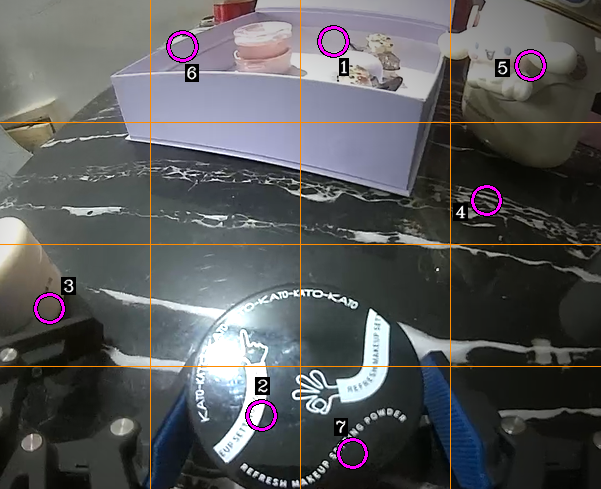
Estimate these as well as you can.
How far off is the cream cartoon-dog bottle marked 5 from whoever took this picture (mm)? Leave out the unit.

139

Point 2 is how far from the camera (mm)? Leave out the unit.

81

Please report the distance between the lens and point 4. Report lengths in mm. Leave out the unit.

181

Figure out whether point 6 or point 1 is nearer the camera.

point 6

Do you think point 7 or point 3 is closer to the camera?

point 7

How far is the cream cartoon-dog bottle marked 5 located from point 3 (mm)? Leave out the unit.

280

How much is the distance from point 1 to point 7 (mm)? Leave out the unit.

385

